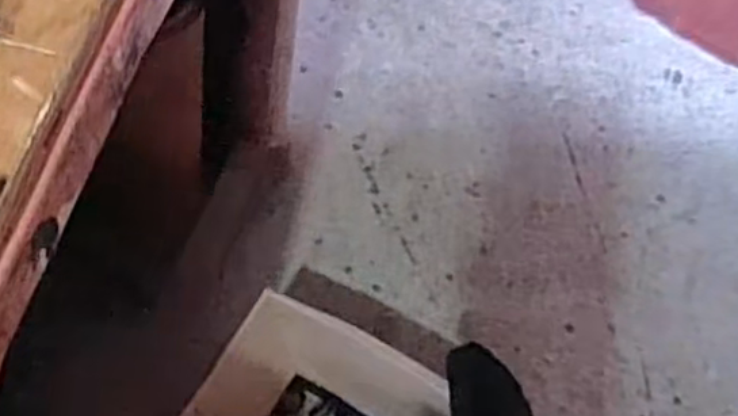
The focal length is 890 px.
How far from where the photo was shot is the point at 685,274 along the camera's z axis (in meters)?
1.276

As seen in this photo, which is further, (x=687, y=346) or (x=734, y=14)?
(x=734, y=14)

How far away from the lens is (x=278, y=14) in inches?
37.21

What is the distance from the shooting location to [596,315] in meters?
1.220

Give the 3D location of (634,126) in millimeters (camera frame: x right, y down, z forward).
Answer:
(382, -124, 1391)

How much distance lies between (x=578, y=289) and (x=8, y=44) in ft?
3.280

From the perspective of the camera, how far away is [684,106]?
4.675 ft

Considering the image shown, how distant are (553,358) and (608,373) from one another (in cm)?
6.7

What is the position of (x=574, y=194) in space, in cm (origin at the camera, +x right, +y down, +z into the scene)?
(27.9, -2.3, 130.9)

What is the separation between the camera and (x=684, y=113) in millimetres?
1420

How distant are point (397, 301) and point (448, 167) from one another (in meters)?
0.230

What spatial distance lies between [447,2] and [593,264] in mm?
487

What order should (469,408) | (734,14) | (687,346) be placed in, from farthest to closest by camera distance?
(734,14) > (687,346) > (469,408)

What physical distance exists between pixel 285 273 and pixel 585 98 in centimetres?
55.4

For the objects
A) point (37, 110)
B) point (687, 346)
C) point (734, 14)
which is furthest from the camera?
point (734, 14)

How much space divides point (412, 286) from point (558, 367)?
0.198 m

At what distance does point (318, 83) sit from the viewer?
1337 millimetres

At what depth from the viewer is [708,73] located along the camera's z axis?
57.66 inches

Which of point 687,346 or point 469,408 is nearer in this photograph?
point 469,408

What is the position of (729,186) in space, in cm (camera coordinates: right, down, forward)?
(49.5, -3.6, 135.7)

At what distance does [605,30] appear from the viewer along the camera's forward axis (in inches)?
58.07

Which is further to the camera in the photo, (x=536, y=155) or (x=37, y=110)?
(x=536, y=155)

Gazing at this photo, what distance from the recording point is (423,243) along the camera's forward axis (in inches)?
48.79
